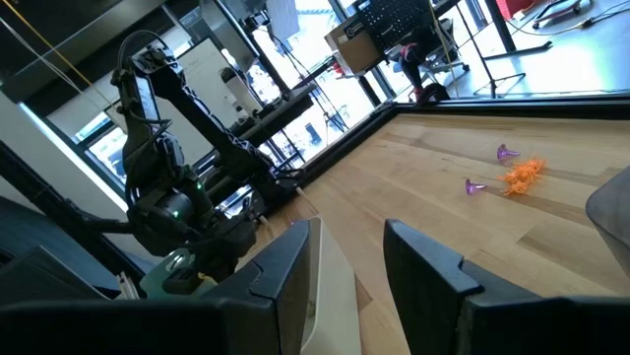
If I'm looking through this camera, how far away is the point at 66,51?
About 3.23 m from the camera.
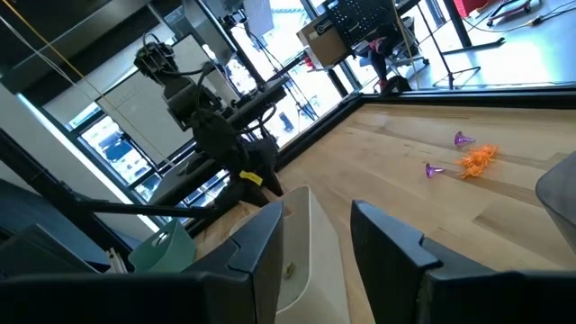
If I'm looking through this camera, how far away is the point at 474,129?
About 0.41 m from the camera.
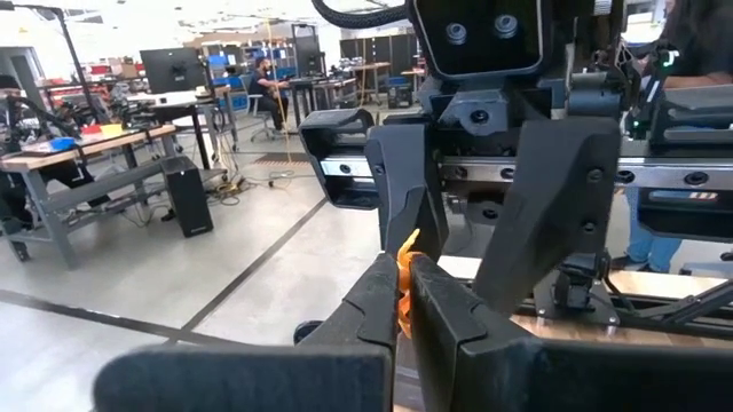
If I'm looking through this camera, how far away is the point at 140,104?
About 3.48 m from the camera.
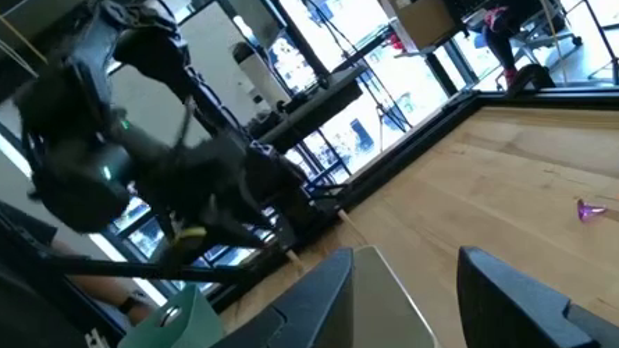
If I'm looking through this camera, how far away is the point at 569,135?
About 0.49 m from the camera.
